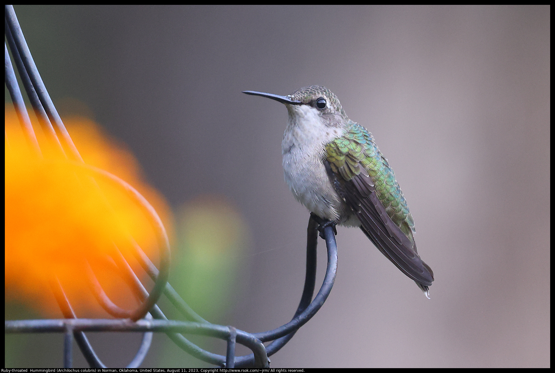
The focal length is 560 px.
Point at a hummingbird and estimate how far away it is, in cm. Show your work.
Pixel: (346, 177)
Edges: (251, 90), (428, 297)
Span in the image = √((428 − 251)² + (297 − 90)²) = 272 px
True span ≈ 8.3 cm
Distance = focal length × true span / span in the image = 560 × 8.3 / 272 = 17.1 cm
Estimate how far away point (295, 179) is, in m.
0.17
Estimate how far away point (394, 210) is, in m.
0.18
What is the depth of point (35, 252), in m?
0.11
